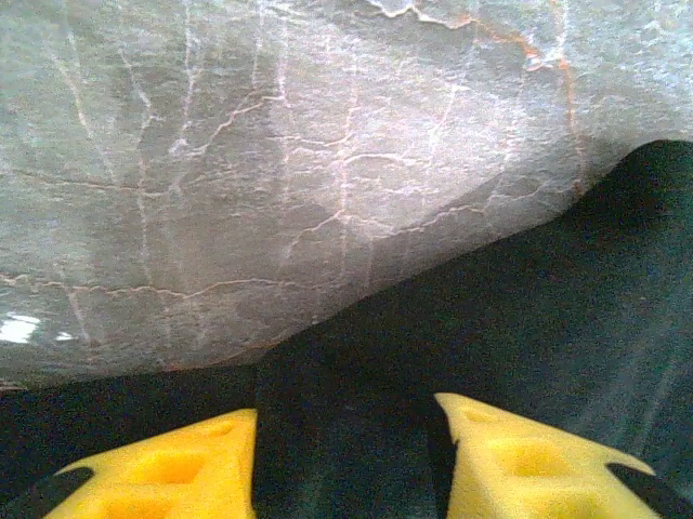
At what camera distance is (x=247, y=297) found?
0.345 feet

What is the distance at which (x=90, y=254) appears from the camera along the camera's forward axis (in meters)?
0.09

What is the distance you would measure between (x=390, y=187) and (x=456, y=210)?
0.068ft

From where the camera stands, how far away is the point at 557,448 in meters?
0.07

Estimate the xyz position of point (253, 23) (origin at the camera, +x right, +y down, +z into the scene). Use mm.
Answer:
(-18, -48, 86)

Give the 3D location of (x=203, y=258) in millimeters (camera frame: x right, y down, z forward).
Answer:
(-32, 0, 99)

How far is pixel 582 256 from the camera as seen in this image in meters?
0.11

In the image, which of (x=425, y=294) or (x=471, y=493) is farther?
(x=425, y=294)

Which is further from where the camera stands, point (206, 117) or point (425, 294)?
point (425, 294)

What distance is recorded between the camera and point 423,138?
0.10 meters

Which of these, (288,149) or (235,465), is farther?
(288,149)

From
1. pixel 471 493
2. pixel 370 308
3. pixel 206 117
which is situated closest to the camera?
pixel 471 493

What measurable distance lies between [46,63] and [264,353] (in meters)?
0.08

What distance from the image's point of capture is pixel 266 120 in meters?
0.09

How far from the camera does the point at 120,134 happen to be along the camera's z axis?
8.5 centimetres

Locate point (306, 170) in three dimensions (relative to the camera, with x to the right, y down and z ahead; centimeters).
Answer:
(-0.8, -2.1, 9.9)

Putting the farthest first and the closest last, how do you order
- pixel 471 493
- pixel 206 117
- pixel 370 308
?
pixel 370 308
pixel 206 117
pixel 471 493

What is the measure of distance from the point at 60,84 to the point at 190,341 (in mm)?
61

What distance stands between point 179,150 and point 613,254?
0.11 m

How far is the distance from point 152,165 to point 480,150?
0.261 ft

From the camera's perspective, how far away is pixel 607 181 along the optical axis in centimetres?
11.9

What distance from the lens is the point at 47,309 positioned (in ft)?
0.30

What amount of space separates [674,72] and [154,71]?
0.14 meters
